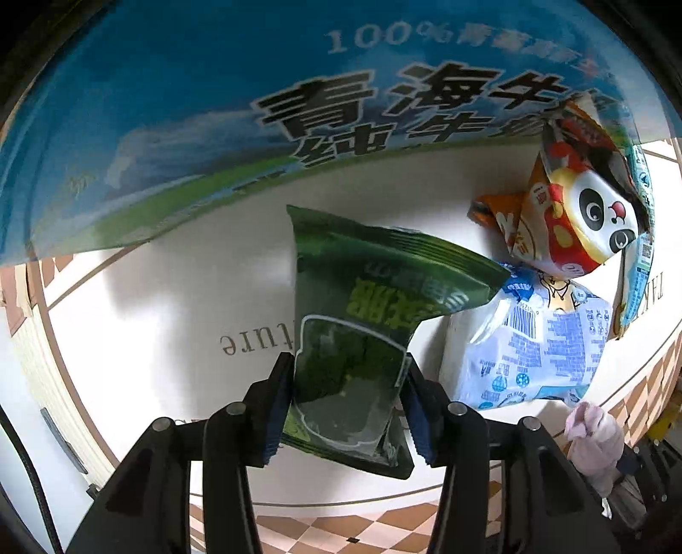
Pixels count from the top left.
1. Give me the range from the camera to the point at (411, 205). In mm, please.
approx. 120 mm
2. Is the separation between the green snack bag at (362, 341) and the camera under 220 mm?
yep
3. What's the distance to the white tabletop at (171, 298) from the camera position (mm)?
approx. 137 mm
4. Compute the depth of the point at (158, 444) in camera coordinates. In mm, please.
approx. 56 mm
5. Estimate, in the real 3D scene, the distance from the point at (287, 500) to the green snack bag at (362, 341). In mm, please.
approx. 185 mm
6. Work out how far the point at (247, 229) is from the camera's viewpoint. In mm, please.
approx. 126 mm
